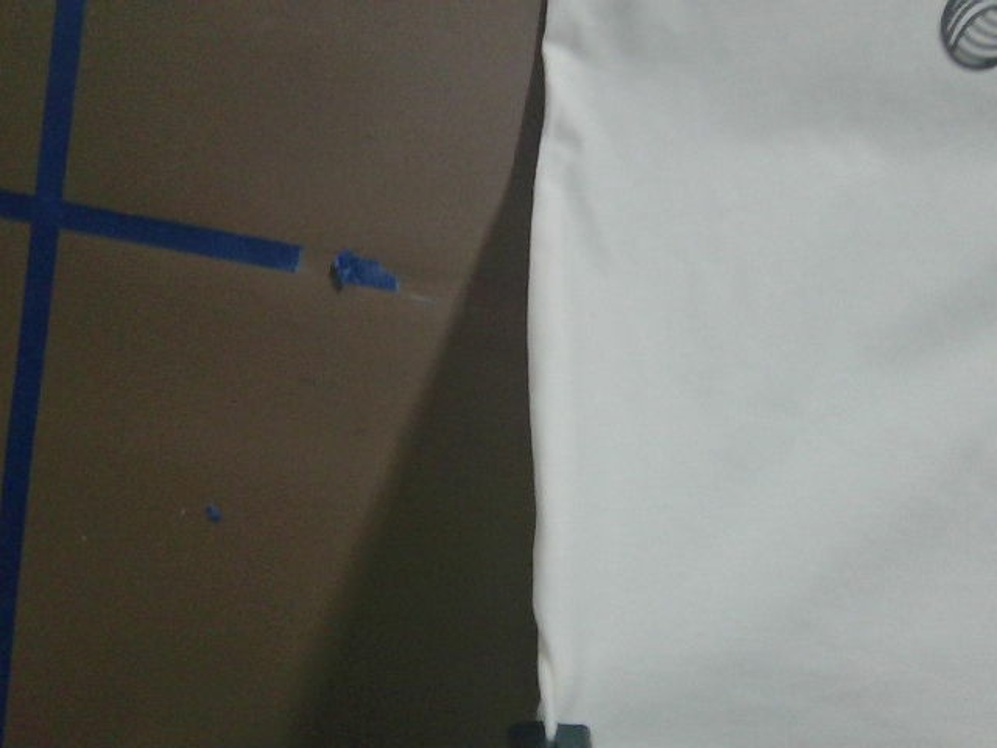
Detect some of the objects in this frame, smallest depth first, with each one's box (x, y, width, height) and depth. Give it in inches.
blue tape: [0, 190, 34, 33]; 10.2 in
blue tape: [0, 0, 86, 745]; 10.3 in
blue tape: [62, 203, 239, 70]; 10.5 in
blue tape: [332, 249, 68, 42]; 10.6 in

